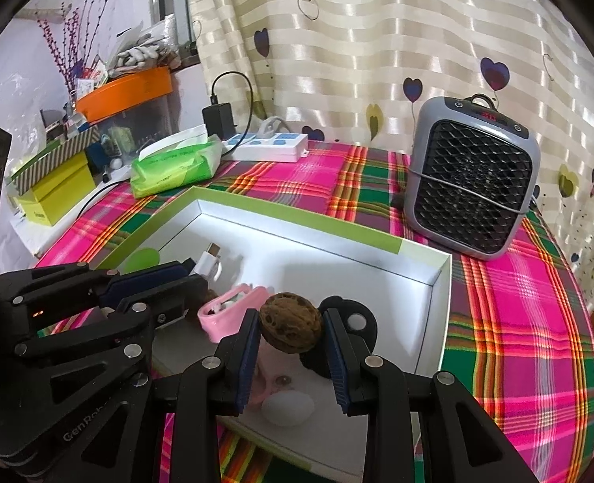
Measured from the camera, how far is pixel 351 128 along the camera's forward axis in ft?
1.403

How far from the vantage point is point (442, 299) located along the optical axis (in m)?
0.128

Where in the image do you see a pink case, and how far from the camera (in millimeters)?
(232,313), 130 millimeters

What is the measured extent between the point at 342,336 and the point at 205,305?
8.0 centimetres

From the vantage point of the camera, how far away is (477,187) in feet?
0.499

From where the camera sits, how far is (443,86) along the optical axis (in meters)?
0.302

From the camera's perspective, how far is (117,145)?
42.9 centimetres

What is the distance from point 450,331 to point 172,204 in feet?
0.859

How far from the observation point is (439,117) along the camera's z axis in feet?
0.477

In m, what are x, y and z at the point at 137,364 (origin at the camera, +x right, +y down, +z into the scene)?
(-0.055, 0.042, 0.062)

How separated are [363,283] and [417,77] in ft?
1.212

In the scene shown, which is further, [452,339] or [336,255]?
[336,255]

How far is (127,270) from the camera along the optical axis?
153 millimetres

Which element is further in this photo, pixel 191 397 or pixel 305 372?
pixel 305 372

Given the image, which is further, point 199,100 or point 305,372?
point 199,100

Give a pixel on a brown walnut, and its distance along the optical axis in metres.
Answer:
(290, 324), 0.103 metres

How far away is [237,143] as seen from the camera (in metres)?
0.366

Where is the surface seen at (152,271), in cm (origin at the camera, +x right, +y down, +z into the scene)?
(-8.2, 1.6, 12.0)

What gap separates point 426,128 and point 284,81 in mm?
329
